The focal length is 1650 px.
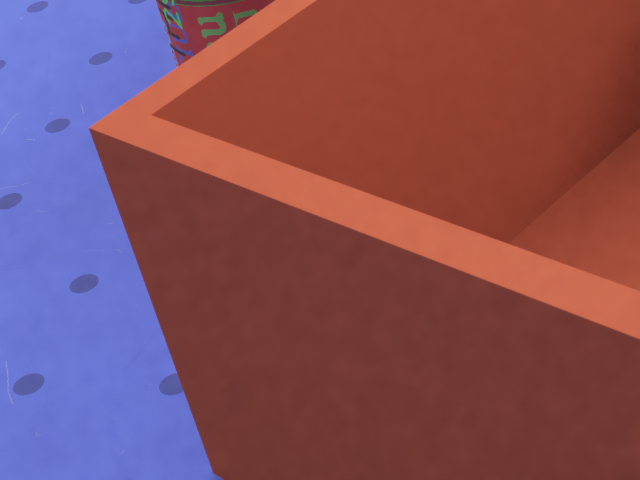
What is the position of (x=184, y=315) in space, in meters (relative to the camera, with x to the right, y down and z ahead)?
(-0.035, 0.020, 0.429)

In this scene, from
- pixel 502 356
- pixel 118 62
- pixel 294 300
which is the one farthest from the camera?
pixel 118 62

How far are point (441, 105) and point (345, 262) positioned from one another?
0.138 meters

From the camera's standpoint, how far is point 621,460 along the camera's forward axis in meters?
0.325

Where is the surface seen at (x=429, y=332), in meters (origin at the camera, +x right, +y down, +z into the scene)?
(0.023, 0.020, 0.348)

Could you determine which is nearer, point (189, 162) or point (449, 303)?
point (449, 303)

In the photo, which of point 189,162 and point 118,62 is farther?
point 118,62

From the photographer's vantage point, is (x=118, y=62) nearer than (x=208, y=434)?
No

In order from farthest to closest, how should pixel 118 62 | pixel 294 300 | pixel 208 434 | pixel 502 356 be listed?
pixel 118 62, pixel 208 434, pixel 294 300, pixel 502 356

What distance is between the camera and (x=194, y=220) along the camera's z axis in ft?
1.295

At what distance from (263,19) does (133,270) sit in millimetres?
159

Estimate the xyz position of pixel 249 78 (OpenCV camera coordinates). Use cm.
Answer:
(-1.8, -4.2, 42.5)

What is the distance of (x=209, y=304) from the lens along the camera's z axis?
0.415 m

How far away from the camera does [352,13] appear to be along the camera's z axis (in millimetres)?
445

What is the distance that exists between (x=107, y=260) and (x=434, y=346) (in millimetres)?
246

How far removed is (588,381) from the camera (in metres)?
0.317

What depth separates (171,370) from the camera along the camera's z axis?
518 millimetres

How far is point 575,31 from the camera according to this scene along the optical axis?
52.0cm

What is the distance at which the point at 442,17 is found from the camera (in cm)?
47.2

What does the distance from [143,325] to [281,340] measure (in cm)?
15.0

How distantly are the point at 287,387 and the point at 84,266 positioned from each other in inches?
7.22

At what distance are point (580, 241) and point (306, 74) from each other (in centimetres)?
12.5

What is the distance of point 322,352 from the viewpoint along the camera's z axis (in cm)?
38.7
